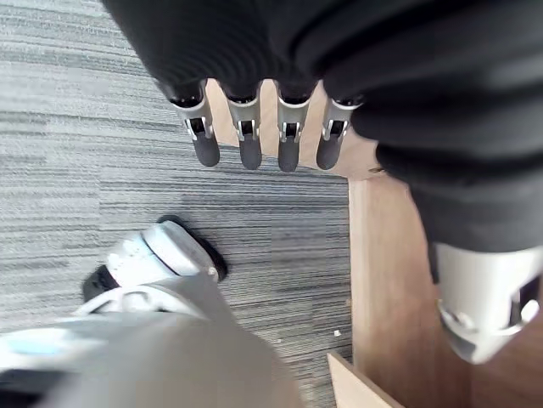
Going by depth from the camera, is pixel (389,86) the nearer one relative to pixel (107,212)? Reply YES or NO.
YES
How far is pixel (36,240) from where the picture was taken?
48.2 centimeters
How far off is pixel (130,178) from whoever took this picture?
54.0 centimeters
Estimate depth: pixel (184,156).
57.8 centimeters
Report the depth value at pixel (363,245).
66.1 centimeters
